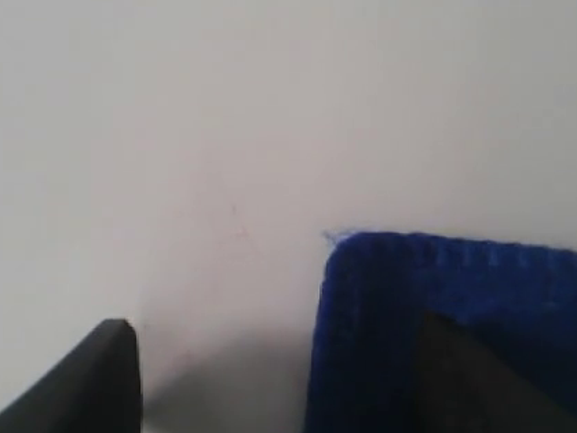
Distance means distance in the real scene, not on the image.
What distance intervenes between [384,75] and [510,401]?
87mm

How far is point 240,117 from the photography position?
0.153m

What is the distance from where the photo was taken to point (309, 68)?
155 mm

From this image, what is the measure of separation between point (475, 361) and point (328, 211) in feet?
0.186

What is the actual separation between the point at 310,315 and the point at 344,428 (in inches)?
1.04

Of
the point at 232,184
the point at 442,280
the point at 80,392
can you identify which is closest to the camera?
the point at 80,392

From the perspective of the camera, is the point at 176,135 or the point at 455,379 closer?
the point at 455,379

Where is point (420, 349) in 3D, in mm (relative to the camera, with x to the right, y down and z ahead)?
(22, 22, 114)

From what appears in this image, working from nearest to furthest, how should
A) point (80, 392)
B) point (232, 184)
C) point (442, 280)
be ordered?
point (80, 392) < point (442, 280) < point (232, 184)

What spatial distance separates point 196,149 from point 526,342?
78 mm

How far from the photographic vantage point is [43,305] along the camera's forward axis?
0.144m

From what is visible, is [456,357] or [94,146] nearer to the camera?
[456,357]

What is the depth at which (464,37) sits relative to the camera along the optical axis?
15.7 centimetres

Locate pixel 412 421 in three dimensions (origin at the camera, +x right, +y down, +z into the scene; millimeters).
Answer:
(22, 36, 122)

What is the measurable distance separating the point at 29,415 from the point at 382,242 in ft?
0.233

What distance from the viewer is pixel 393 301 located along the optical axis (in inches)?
5.02

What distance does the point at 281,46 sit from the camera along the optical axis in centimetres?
15.7

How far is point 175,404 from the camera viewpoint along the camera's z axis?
0.139 meters

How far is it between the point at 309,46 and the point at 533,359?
0.082m

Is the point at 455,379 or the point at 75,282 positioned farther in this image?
the point at 75,282

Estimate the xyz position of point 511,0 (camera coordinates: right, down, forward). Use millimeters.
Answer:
(52, -50, 158)

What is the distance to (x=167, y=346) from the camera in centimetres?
14.2

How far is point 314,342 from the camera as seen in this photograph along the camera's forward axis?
5.13 inches
